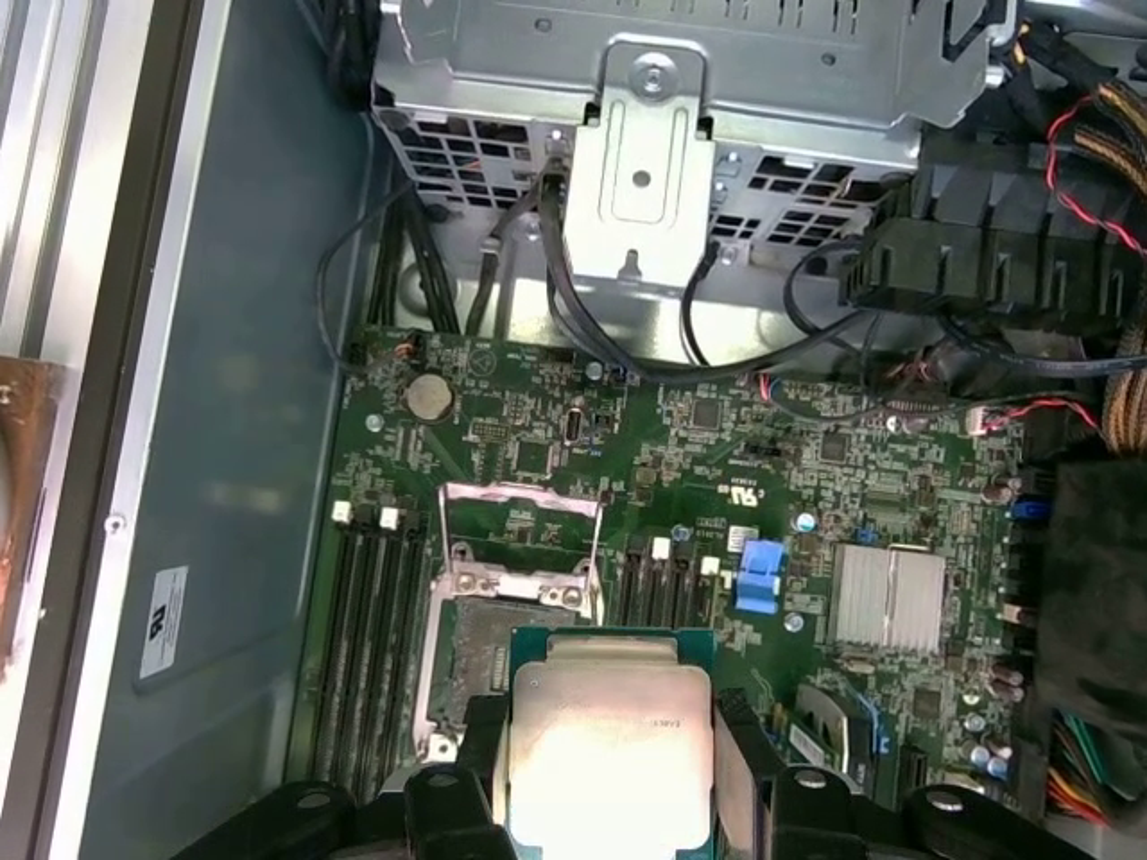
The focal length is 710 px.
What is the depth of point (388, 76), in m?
0.247
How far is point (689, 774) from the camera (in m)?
0.148
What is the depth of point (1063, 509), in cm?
28.0
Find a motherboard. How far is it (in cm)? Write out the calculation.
Location: (612, 500)
Edges: (318, 557), (1001, 627)
Span in pixels = √((1001 − 318)² + (627 − 557)²) = 687 px
Actual span ≈ 30.0 cm
Distance from the camera = focal length × actual span / span in pixels = 710 × 30.0 / 687 = 31.0 cm
